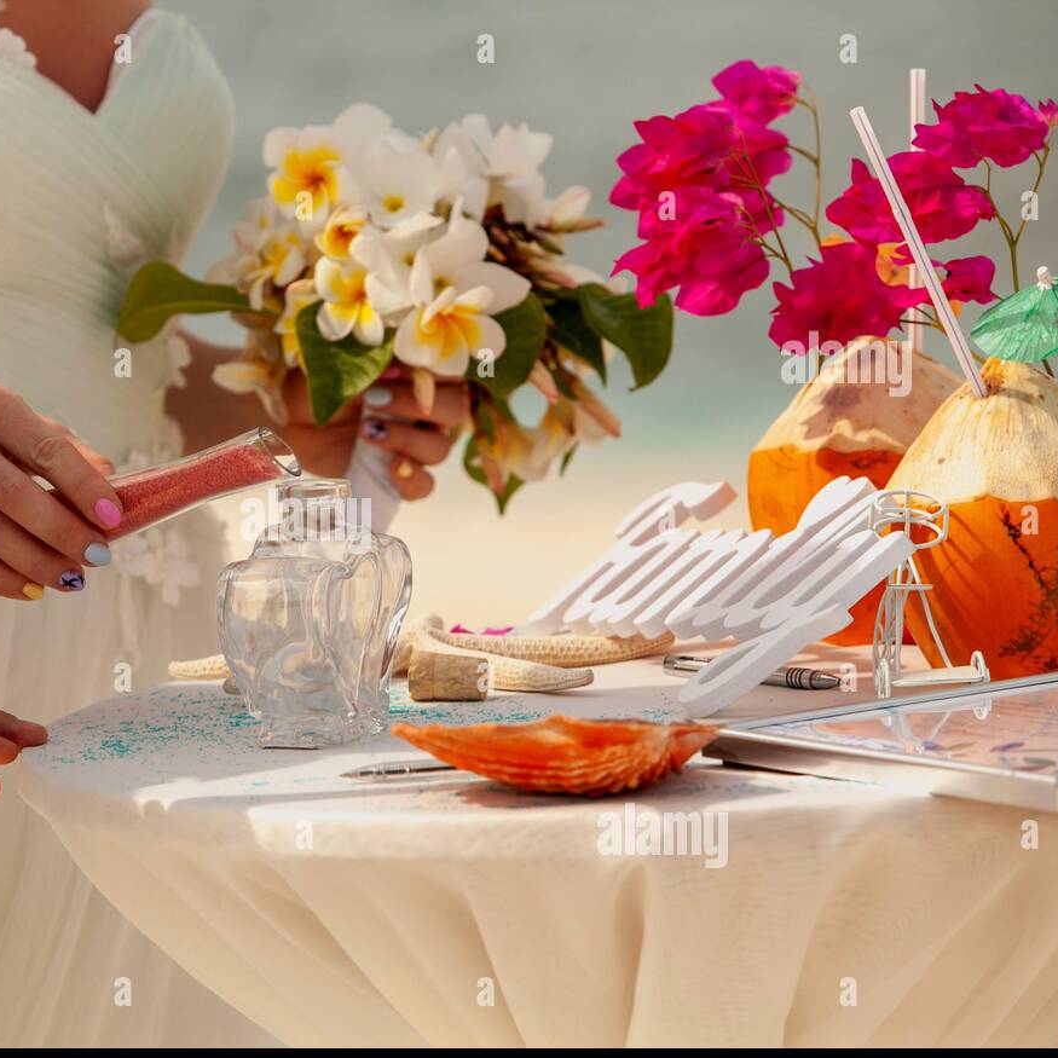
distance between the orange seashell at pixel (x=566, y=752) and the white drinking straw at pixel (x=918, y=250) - 33.3 cm
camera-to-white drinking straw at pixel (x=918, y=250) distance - 100.6 cm
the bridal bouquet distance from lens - 110.4 cm
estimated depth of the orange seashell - 79.3 cm
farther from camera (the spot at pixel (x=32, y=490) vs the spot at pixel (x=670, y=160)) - the spot at pixel (x=670, y=160)
